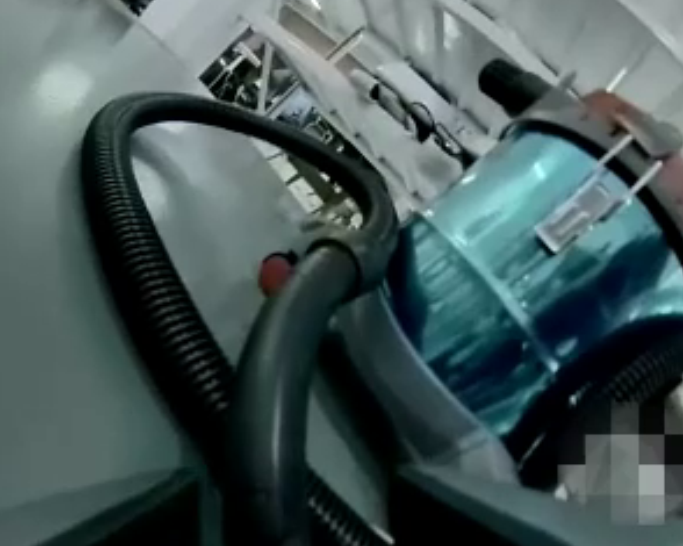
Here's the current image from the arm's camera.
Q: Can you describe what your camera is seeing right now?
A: I see what looks like a vacuum cleaner with a see-through container and a ribbed hose looping around beside it. It is next to a smooth, pale grey surface, and there are white structures and some clutter in the background. The view is tilted, and a patch in the lower right corner is pixelated.
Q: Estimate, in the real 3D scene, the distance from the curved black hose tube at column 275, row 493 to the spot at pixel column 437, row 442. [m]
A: 0.188 m
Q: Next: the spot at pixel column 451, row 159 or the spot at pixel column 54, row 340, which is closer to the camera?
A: the spot at pixel column 54, row 340
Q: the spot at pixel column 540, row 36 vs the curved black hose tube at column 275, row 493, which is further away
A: the spot at pixel column 540, row 36
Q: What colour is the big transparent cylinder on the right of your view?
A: It is a blue-green teal colour.
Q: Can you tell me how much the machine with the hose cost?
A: No, I can't tell its price from what I see.
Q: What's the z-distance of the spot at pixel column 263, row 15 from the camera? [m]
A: 1.039 m
